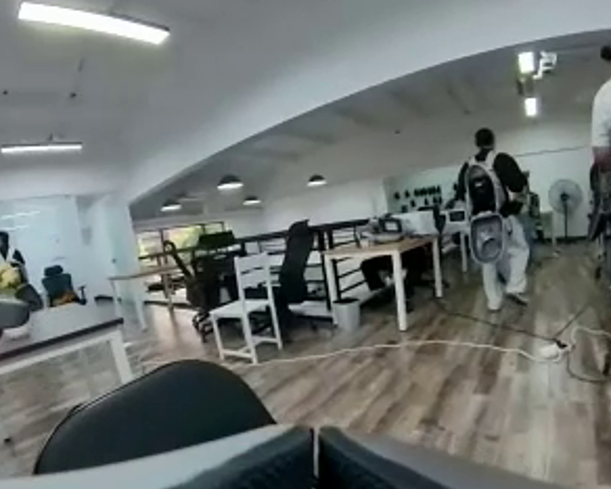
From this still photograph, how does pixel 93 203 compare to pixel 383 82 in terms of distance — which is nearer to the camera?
pixel 383 82

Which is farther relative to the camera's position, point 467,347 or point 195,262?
point 195,262

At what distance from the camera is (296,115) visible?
3.222 metres

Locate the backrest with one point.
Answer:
[151,414]

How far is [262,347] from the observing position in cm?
276.9

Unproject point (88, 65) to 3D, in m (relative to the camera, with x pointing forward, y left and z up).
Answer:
(3.592, 2.949, 2.479)

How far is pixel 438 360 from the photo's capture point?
1.956 meters

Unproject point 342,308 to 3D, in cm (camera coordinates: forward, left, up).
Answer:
(292.1, -34.6, -60.4)

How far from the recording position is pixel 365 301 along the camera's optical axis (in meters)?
3.775

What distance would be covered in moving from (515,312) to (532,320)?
280 millimetres

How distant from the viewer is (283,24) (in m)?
3.126

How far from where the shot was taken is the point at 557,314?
2240mm

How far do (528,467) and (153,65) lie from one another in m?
5.559

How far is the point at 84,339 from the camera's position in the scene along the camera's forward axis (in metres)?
1.106

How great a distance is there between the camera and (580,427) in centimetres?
97.0

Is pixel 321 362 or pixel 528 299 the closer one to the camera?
pixel 321 362

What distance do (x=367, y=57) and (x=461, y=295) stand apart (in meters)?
2.705

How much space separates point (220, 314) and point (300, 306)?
1275 mm
